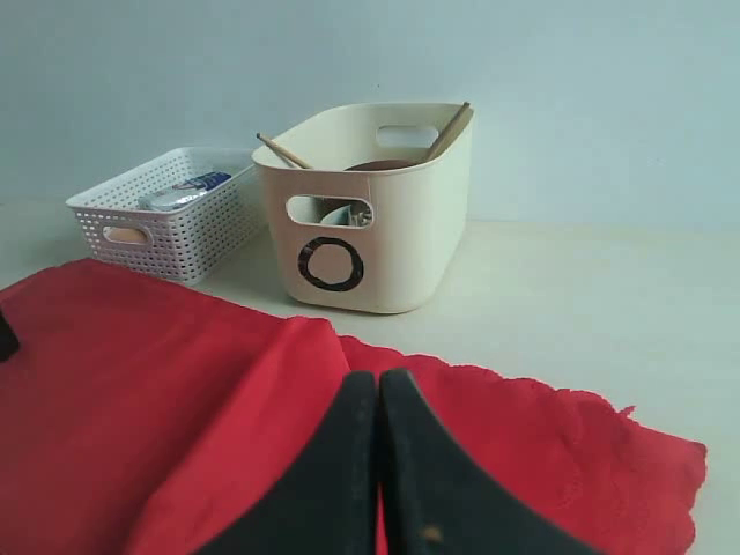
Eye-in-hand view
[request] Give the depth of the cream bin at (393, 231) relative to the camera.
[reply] About 461 mm
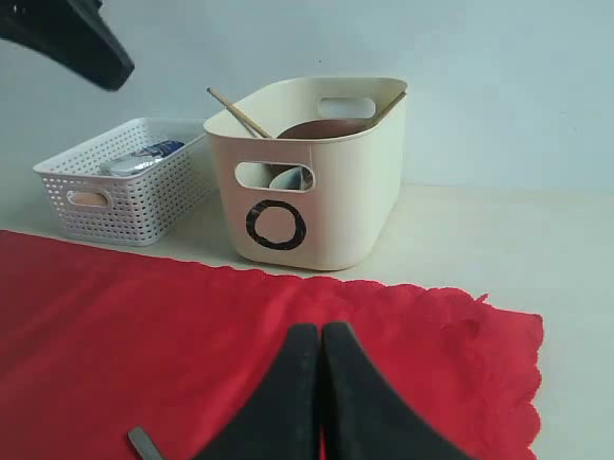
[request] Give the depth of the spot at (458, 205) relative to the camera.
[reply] About 607 mm
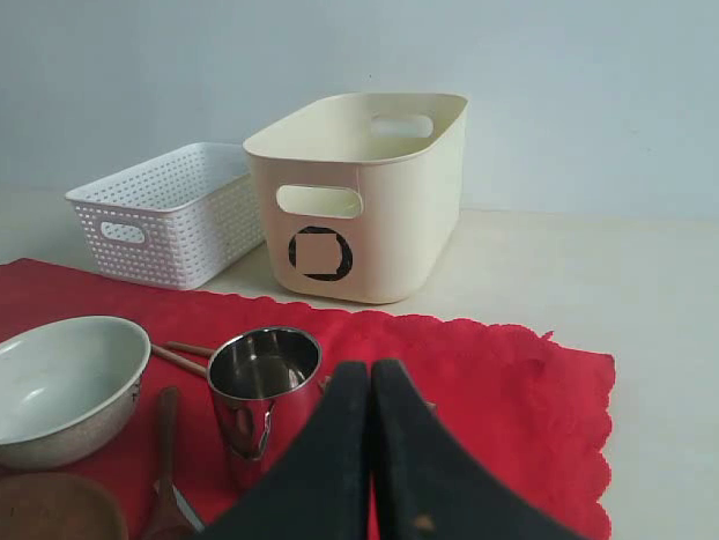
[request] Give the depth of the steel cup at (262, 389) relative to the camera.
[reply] About 385 mm
